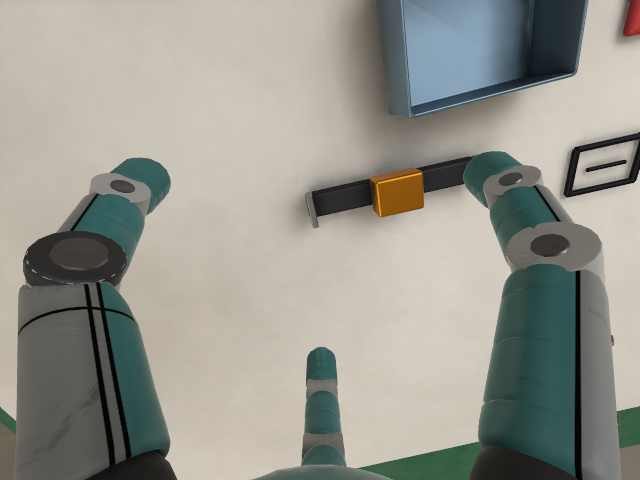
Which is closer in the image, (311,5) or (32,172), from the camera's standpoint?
(311,5)

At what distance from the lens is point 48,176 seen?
253 mm

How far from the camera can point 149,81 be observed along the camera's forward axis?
9.02 inches

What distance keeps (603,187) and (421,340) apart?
270 millimetres

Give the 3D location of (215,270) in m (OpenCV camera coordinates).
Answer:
(-0.116, 0.034, 0.311)

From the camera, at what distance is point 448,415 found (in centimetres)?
47.2

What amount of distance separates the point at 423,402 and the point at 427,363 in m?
0.090

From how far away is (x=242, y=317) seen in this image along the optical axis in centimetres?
34.2

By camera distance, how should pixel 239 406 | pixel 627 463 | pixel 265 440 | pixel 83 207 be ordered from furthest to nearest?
pixel 627 463 > pixel 265 440 > pixel 239 406 > pixel 83 207

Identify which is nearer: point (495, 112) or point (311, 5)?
point (311, 5)

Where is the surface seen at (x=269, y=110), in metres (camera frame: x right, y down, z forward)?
(-0.044, -0.114, 0.247)

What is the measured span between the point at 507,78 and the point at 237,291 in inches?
13.42

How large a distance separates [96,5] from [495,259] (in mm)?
445

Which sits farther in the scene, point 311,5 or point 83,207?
point 311,5

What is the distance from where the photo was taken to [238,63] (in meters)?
0.230

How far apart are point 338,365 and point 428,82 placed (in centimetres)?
35.5

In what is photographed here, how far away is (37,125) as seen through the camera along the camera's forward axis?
0.772 feet

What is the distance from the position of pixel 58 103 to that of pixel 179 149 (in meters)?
0.095

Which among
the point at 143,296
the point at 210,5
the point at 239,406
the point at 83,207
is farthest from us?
the point at 239,406

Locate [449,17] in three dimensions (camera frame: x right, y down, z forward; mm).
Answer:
(105, -180, 227)

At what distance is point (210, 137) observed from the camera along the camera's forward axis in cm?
25.2

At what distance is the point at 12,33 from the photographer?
0.684 feet

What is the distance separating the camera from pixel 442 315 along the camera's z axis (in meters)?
0.372
